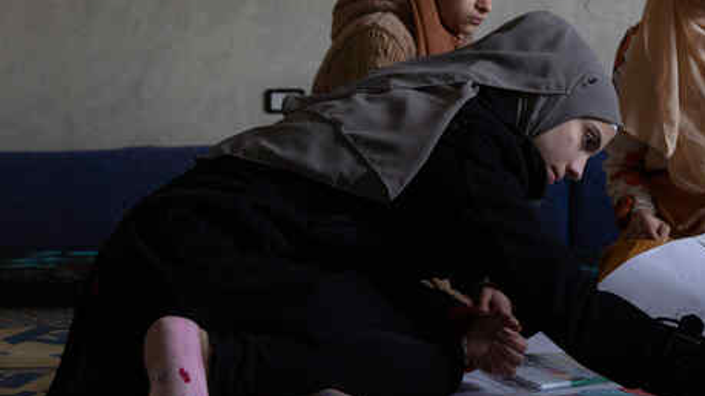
Q: Distance of the gray hijab near (427,103) from the lens?
a) 4.01 m
b) 8.14 m
c) 1.98 m
d) 0.97 m
A: c
Q: For the log: distance between the gray hijab near (427,103) and the girl in gray hijab near (361,246)?
a) 0.24 m
b) 0.89 m
c) 0.46 m
d) 1.72 m
A: a
Q: So how far is pixel (469,112) from pixel (370,235)?
a) 0.39 m
b) 1.08 m
c) 0.65 m
d) 0.24 m
A: d
